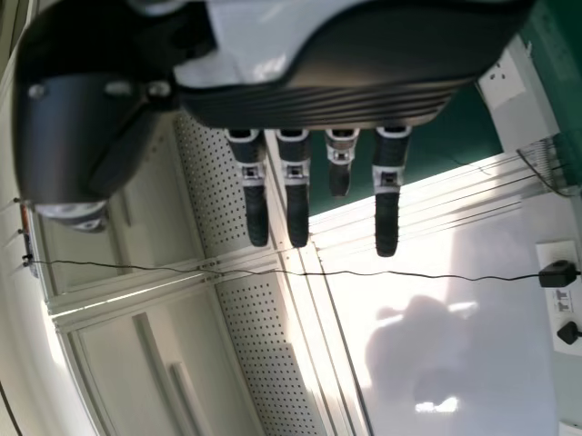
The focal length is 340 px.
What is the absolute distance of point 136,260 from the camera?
85.0 cm

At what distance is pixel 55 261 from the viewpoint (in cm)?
65.6

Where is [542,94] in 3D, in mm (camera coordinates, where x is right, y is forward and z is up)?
(385, 473, 207)

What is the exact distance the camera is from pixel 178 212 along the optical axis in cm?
101.6

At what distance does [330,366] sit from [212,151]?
2.302 ft

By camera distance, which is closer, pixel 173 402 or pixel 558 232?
pixel 558 232

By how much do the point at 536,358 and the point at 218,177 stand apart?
3.089 ft

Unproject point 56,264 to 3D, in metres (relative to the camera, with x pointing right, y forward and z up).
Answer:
(-0.582, 0.658, -0.105)

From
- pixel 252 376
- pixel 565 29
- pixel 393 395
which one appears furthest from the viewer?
pixel 252 376

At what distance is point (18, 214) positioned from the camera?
66.2cm

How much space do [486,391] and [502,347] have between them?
0.385ft

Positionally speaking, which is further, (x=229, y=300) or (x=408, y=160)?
(x=229, y=300)

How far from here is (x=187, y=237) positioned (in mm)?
1020

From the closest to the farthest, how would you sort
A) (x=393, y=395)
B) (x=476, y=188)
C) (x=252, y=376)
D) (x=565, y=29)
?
(x=565, y=29) → (x=476, y=188) → (x=393, y=395) → (x=252, y=376)

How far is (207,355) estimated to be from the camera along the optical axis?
946 millimetres

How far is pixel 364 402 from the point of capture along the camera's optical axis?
820 mm

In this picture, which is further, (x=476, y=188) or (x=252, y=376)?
(x=252, y=376)

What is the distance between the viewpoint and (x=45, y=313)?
2.050ft

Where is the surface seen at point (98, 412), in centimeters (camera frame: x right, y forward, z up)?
(-48.5, 62.1, -44.4)

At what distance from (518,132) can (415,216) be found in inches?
10.85

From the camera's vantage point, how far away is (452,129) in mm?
650

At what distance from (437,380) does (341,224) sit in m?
0.434

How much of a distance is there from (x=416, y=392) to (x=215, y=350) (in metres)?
0.590
